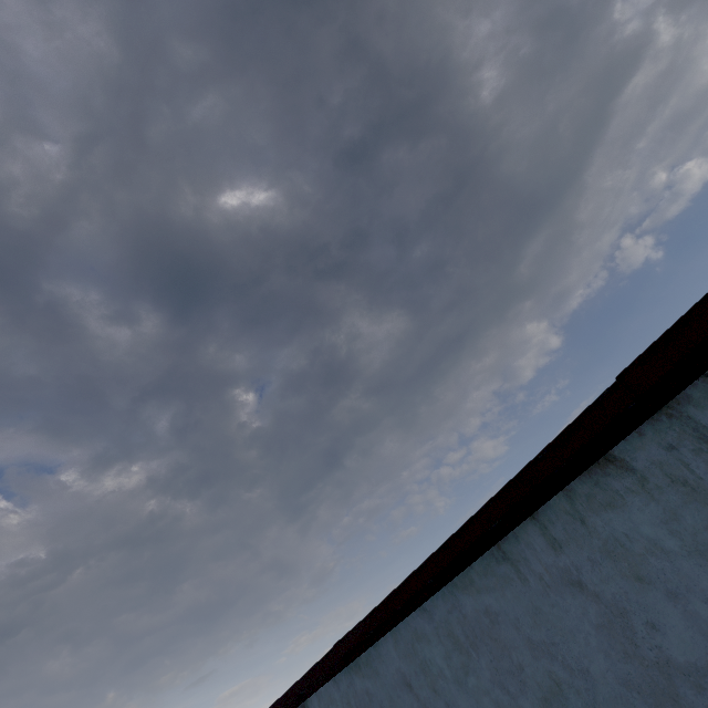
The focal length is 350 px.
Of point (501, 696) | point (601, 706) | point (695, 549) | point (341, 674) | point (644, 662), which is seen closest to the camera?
point (695, 549)

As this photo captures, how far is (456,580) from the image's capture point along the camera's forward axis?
10.9 feet

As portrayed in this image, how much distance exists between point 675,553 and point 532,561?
950 mm

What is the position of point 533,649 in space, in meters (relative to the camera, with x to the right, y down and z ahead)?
(1.38, 2.27, 2.72)

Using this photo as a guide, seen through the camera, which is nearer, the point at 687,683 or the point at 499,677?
the point at 687,683

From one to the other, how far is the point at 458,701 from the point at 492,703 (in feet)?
1.43

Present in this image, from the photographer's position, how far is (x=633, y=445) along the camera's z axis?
2264 millimetres

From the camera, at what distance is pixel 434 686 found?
3494mm

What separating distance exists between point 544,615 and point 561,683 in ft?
1.39

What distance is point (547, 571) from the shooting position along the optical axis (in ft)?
8.74

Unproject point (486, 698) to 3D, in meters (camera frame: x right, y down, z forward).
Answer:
(1.13, 2.95, 3.03)

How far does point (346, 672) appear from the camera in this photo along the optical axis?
15.4ft

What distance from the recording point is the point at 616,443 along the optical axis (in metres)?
2.29

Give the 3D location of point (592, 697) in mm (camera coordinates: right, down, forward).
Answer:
(1610, 2320, 2391)

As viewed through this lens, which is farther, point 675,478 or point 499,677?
point 499,677

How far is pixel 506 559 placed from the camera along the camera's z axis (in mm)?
2936

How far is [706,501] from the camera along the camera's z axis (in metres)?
1.98

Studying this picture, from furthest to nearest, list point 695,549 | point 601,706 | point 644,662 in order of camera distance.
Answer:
point 601,706
point 644,662
point 695,549

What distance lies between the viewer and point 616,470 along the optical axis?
7.64 ft

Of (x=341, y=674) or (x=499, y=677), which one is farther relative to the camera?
(x=341, y=674)

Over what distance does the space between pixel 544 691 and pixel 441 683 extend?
117cm

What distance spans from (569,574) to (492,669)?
1.23 meters

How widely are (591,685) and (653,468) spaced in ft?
5.16
